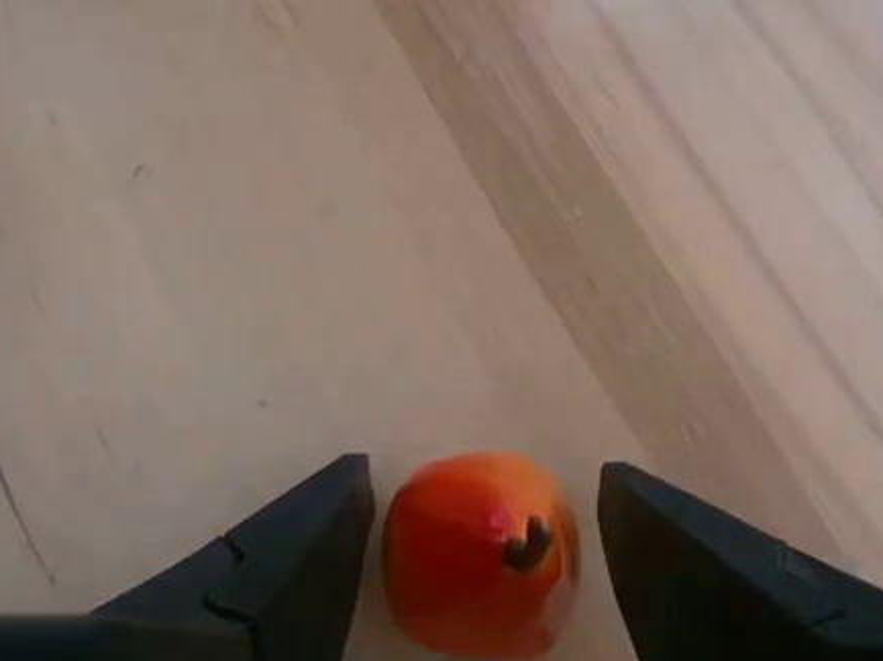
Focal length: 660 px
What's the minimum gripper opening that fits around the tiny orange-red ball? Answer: 2.8 centimetres
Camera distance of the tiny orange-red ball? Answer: 8.8 centimetres
